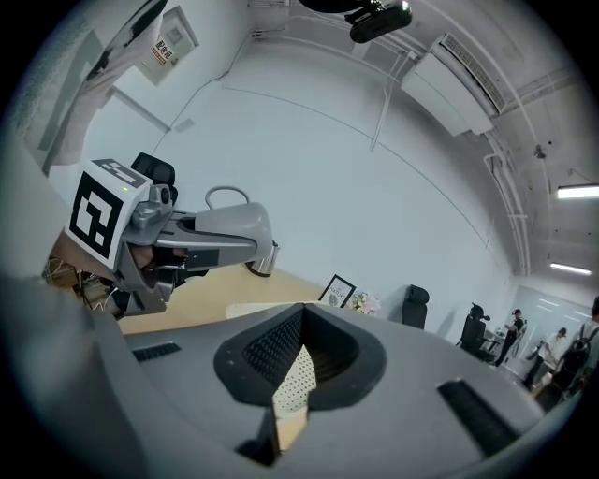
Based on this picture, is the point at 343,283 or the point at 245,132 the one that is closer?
the point at 343,283

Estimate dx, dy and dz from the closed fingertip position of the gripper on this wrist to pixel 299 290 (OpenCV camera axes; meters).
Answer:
(-0.008, 0.300, 0.792)

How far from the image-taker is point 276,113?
3.379 ft

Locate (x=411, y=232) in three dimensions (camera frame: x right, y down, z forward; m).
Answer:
(1.074, -0.045, 1.177)

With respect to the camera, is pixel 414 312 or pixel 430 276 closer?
pixel 414 312

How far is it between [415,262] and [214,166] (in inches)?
82.94

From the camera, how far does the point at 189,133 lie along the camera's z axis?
99.3cm

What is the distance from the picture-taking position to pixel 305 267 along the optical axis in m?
1.15

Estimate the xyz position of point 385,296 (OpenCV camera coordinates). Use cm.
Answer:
(82.3, 58.1, 121.1)

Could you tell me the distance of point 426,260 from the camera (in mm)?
1212

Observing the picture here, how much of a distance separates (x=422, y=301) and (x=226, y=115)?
266.6 cm

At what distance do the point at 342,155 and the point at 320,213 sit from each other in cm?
54.7

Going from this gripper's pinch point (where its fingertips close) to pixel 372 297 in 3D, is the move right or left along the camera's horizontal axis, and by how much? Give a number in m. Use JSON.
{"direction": "right", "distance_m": 0.424}

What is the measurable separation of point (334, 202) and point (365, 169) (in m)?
0.42

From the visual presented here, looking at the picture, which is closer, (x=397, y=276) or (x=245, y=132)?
(x=245, y=132)

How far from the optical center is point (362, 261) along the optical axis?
1169 millimetres

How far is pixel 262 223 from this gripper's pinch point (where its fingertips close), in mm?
101

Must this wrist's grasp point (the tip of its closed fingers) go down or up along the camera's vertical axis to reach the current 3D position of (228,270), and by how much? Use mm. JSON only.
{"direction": "down", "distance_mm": 139}

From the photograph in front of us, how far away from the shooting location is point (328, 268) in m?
1.16

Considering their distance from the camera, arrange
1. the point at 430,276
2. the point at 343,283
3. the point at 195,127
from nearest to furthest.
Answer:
the point at 343,283 → the point at 195,127 → the point at 430,276

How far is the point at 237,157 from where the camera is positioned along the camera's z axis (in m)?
1.05

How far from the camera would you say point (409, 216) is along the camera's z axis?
1.16 m

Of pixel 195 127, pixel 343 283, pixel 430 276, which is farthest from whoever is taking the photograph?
pixel 430 276

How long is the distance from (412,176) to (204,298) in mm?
1833

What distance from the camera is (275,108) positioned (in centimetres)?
102.4

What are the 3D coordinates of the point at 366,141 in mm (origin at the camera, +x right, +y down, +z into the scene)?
(598, -877, 1088)

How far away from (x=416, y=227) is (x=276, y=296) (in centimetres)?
141.1
